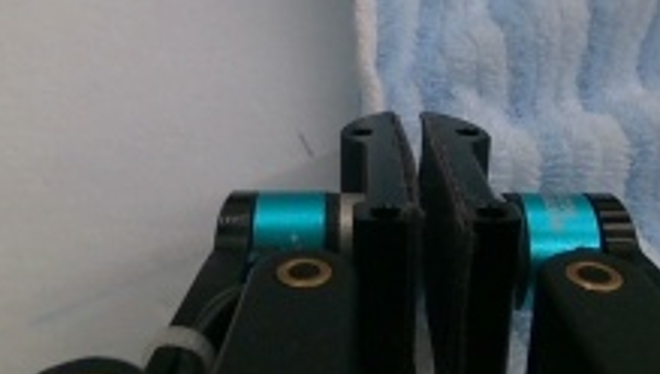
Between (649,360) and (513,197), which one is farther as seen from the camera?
(513,197)

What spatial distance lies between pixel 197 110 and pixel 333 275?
6.2cm

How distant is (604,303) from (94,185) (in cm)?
8.2

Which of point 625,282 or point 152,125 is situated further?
point 152,125

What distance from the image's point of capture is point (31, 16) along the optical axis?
128 mm

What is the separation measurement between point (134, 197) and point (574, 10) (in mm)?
102

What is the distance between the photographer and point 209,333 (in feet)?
0.234

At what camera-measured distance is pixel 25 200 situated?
10.9 cm

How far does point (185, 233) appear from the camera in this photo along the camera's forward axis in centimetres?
11.0

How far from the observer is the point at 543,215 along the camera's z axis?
0.083m

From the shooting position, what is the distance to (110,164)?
0.114m

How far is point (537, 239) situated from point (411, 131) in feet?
0.127

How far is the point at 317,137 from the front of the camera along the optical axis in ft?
0.407

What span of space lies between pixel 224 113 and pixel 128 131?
0.018 meters

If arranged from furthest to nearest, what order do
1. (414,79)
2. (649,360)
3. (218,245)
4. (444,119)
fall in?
(414,79) → (444,119) → (218,245) → (649,360)

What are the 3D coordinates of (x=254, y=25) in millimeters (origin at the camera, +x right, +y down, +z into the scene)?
(-16, -34, 135)

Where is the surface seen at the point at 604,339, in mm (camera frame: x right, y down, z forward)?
(26, 15, 63)

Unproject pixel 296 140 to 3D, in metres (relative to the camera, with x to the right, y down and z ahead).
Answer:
(-0.006, -0.009, 0.123)

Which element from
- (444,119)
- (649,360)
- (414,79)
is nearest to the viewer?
(649,360)

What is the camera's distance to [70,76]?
0.122 meters

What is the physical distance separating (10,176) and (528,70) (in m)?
0.099

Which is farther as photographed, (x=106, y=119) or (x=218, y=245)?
(x=106, y=119)

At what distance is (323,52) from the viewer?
130mm
